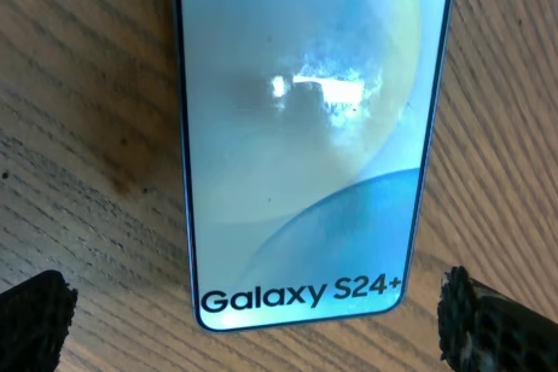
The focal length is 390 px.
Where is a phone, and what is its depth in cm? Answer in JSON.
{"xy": [312, 13], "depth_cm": 10.5}
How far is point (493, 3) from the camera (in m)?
0.124
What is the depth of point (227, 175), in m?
0.117
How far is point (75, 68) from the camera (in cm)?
10.8
